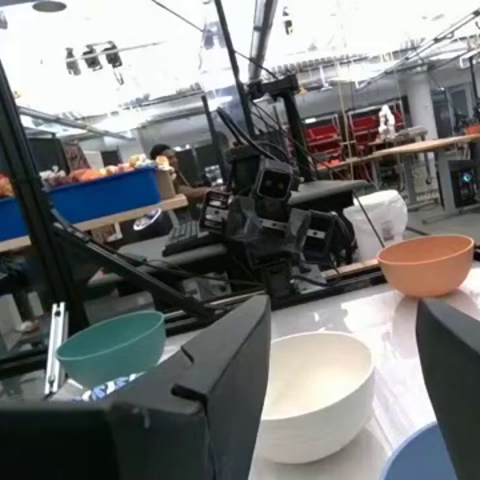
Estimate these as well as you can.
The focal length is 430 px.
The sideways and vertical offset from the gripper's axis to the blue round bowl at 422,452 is 7.0 cm to the right and 17.7 cm down.
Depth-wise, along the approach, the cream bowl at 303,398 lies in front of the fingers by 25.6 cm.
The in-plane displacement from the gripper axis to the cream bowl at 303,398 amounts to 0.9 cm to the left and 24.4 cm down.
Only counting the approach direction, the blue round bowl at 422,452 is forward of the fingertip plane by 12.4 cm.
